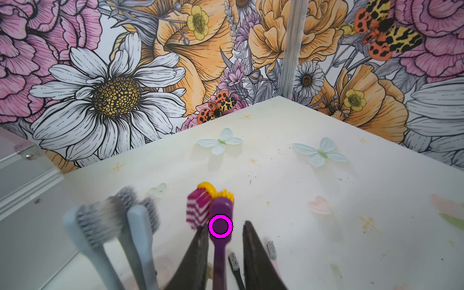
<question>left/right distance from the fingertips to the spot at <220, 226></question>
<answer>left by 0.4 cm</answer>
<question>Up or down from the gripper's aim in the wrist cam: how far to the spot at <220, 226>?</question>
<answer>up by 1.0 cm</answer>
